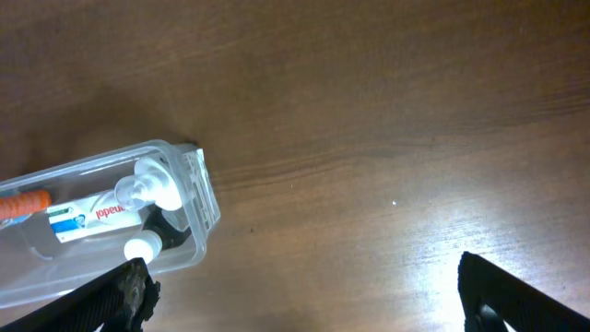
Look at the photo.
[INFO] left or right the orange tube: Left.
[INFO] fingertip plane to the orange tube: 254 mm.
